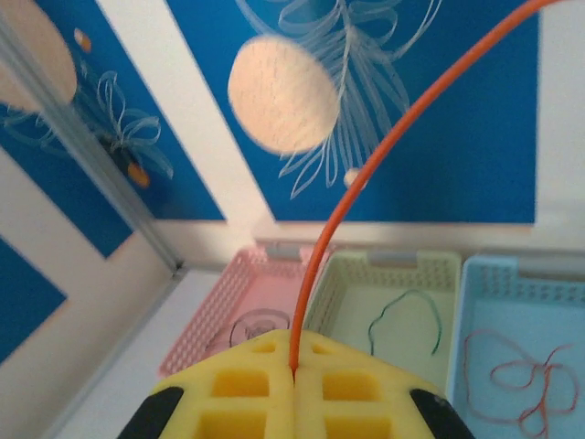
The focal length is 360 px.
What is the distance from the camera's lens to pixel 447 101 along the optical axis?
408mm

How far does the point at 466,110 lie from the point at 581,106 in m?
0.104

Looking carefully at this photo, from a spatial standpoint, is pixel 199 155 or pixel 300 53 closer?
pixel 300 53

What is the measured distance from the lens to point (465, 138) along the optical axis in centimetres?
42.7

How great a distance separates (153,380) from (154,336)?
114 mm

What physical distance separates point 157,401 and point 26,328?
823mm

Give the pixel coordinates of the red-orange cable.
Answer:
(308,283)

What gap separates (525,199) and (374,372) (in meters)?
0.470

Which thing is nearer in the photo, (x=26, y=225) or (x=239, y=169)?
(x=239, y=169)

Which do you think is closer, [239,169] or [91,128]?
[239,169]

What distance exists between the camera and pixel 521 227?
1.553 feet

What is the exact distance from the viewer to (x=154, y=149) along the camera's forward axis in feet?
2.304

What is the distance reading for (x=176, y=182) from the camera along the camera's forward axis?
0.745m

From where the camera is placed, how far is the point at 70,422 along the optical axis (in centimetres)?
65.9

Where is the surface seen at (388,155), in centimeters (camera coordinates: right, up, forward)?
(13.3, 8.7, 48.9)

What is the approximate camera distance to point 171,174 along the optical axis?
733 mm

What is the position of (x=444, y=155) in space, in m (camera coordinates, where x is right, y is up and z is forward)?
(0.195, 0.080, 0.453)

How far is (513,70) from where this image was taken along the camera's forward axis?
1.183ft
